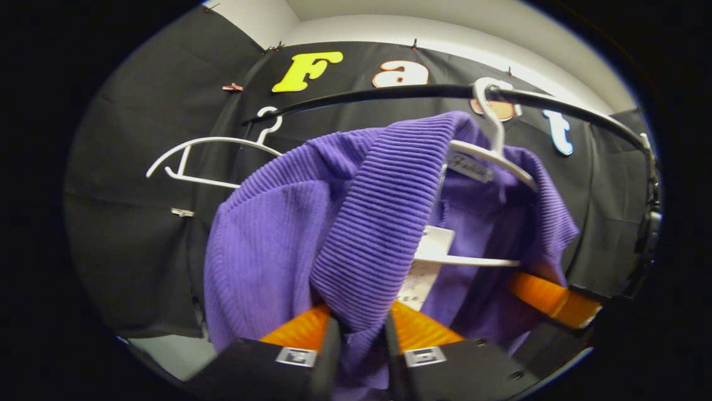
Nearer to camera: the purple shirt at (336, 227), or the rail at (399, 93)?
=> The purple shirt, I think.
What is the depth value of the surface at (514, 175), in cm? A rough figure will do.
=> That's 14 cm.
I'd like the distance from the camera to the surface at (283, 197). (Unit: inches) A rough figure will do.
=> Depth: 5 in.
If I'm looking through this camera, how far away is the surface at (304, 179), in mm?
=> The camera is 122 mm from the surface at (304, 179).
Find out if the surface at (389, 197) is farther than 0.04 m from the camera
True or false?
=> True.
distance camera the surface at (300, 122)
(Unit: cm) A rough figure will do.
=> The depth is 72 cm.
